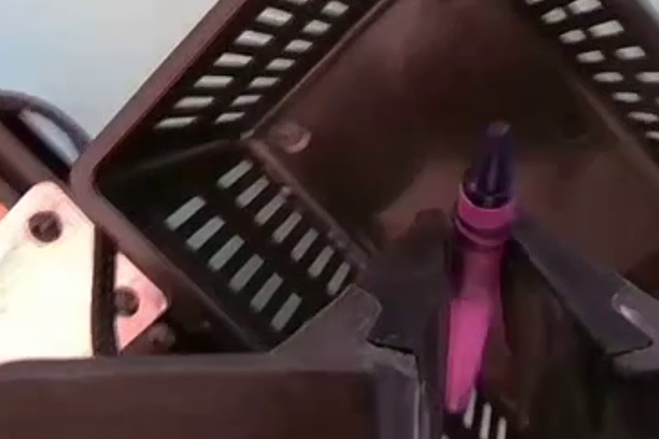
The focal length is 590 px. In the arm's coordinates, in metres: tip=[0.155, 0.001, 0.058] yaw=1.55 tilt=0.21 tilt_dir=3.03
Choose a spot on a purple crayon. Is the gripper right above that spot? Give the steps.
Purple crayon: at (482, 215)
Going straight down, the gripper lands at: (449, 170)
Gap right in the picture ~ 0.000 m
Gap up in the picture ~ 0.008 m (measured parallel to the ground, though from here the point appears below the landing spot)
Picture right, in the arm's axes = (cos(yaw), sin(yaw)) = (cos(1.55), sin(1.55)) = (0.021, 1.000)
Picture up, in the arm's axes = (-sin(yaw), cos(yaw)) = (-1.000, 0.021)
Move = gap right * picture right + gap up * picture up = 0.000 * (0.021, 1.000) + 0.008 * (-1.000, 0.021) = (-0.008, 0.000) m
Goal = tip + move = (0.155, 0.001) + (-0.008, 0.000) = (0.147, 0.001) m
Length of the move = sqrt((-0.008)**2 + 0.000**2) = 0.008 m
Lined up (within 0.02 m)? 0.008 < 0.02, so yes
